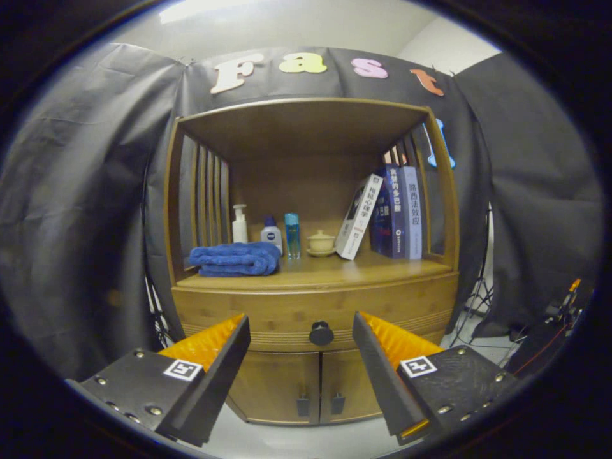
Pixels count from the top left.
depth reading for the countertop at (336, 268) ... 43.6 centimeters.
straight-line distance the point at (317, 162) to the point at (204, 243) ... 46.5 centimeters.
the point at (287, 217) behind the point at (204, 243) (depth) ... 11.7 centimeters.
larger camera distance the closed drawer at (273, 309) or the point at (225, 333) ... The closed drawer at (273, 309).
